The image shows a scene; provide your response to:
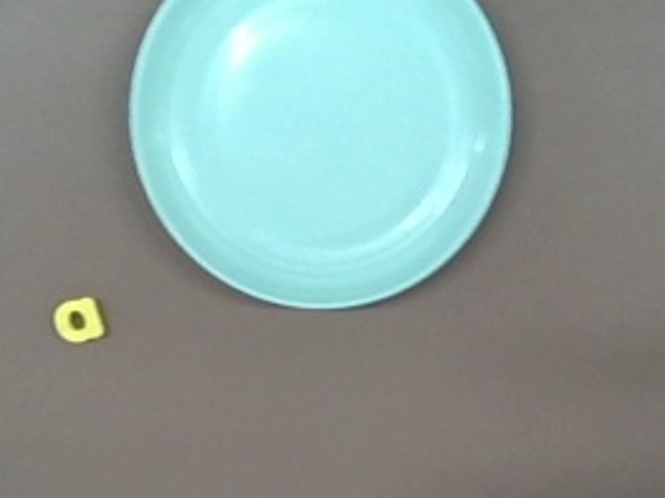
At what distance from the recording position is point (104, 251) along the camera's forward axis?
56.3cm

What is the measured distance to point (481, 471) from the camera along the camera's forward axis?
1.880 feet

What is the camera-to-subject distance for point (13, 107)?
554 mm

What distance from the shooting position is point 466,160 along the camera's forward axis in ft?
1.77

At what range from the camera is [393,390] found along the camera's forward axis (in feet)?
1.86

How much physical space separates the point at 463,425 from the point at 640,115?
20.0 centimetres

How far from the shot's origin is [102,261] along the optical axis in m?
0.56

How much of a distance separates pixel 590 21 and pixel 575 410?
21.7cm

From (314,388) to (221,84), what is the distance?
0.585 feet

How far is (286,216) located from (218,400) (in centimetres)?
11.7

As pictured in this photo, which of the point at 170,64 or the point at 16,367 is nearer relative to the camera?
the point at 170,64

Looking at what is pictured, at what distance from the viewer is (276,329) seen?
566 millimetres

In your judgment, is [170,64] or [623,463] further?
[623,463]

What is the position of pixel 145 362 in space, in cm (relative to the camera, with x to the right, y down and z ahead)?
(-11.0, 6.7, 57.0)

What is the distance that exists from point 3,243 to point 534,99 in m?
0.31

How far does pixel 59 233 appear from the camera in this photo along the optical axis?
562 millimetres

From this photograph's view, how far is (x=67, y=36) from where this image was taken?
1.798 feet

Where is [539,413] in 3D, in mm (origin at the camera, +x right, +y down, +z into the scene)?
(122, 97, 568)

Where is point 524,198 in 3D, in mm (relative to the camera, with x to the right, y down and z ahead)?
(107, -27, 553)

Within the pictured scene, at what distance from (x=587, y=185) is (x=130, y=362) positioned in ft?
0.92
